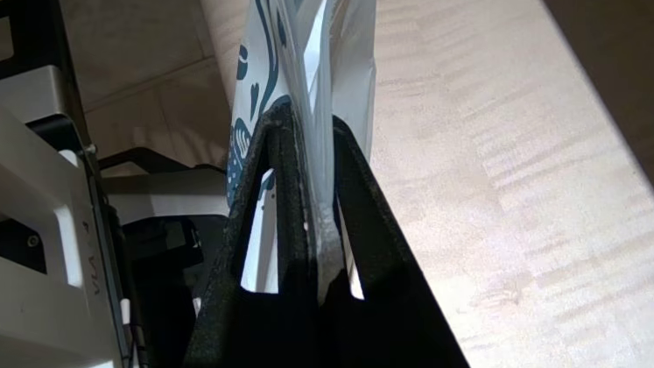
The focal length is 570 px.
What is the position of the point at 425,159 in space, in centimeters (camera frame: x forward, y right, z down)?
(34.3, 5.6, -1.6)

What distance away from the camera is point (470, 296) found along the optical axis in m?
0.319

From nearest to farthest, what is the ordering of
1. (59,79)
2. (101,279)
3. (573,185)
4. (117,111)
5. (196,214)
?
(573,185) < (101,279) < (59,79) < (196,214) < (117,111)

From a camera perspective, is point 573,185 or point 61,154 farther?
point 61,154

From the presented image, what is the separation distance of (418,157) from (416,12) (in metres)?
0.100

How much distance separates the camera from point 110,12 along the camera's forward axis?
4.274 ft

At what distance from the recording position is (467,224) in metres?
0.330

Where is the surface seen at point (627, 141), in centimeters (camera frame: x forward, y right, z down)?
(34.1, 16.8, -2.5)

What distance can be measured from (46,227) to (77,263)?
0.046 m

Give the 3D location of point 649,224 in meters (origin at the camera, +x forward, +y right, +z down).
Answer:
(0.327, 0.170, 0.021)

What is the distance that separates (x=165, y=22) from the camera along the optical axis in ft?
4.176

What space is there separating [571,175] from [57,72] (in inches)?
16.50

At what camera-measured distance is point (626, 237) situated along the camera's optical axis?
12.81 inches

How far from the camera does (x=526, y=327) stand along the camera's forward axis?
1.028 ft

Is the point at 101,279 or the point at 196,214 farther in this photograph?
the point at 196,214

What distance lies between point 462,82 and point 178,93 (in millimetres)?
962

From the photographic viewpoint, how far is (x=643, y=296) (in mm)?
316

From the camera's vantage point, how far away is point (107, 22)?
129.6cm

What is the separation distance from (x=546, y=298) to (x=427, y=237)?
2.63 inches

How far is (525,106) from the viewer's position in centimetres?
35.0

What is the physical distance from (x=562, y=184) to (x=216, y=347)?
29.8cm

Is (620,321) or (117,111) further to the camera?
(117,111)

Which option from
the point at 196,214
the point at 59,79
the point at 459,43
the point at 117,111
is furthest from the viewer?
the point at 117,111
